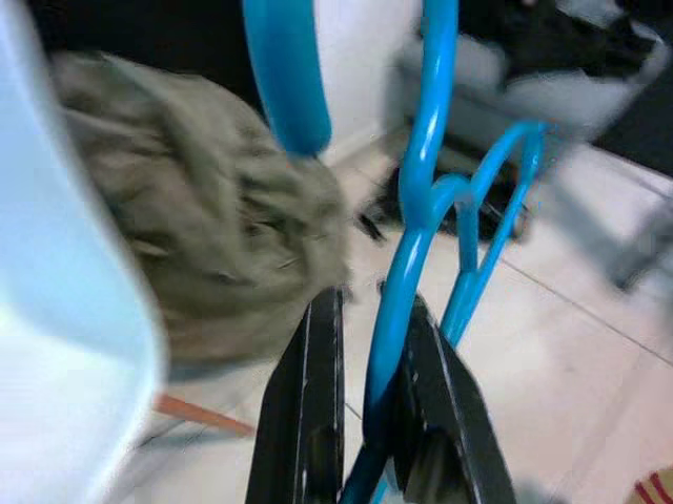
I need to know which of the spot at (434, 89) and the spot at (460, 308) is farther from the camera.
the spot at (460, 308)
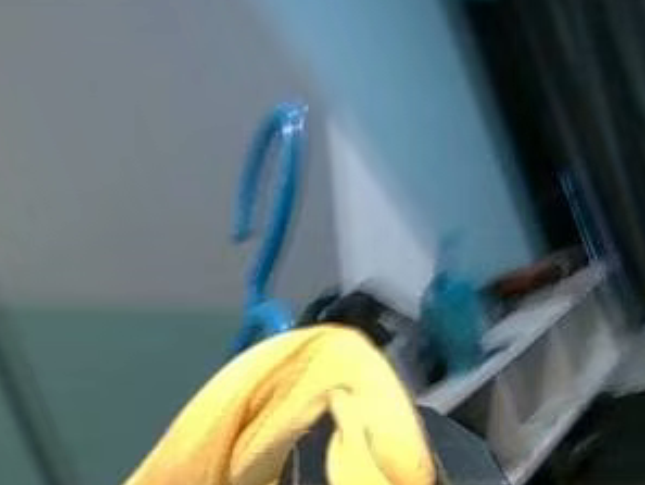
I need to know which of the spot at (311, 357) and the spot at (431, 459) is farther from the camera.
the spot at (311, 357)
